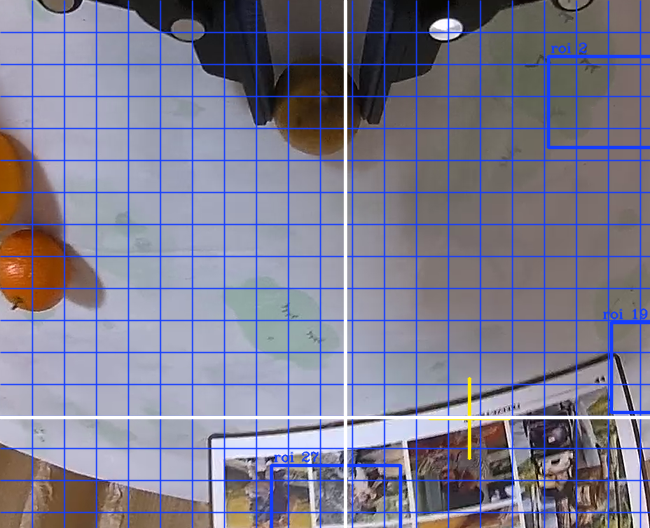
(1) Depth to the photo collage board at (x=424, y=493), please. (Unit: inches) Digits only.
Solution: 9.4
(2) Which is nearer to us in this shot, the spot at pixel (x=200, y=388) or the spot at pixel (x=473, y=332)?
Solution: spot at pixel (x=473, y=332)
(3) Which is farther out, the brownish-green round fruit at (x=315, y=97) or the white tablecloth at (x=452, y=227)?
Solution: white tablecloth
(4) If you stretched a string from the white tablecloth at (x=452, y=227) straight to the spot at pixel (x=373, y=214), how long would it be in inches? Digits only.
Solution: 1.3
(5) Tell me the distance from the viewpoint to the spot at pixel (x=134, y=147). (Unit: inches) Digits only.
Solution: 5.6
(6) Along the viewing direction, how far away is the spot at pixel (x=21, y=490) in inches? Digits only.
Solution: 21.5
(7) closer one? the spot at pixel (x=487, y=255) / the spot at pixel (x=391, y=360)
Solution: spot at pixel (x=487, y=255)
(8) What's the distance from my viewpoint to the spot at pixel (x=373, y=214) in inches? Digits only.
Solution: 6.3
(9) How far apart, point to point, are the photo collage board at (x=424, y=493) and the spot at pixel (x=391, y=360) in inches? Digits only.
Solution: 3.8
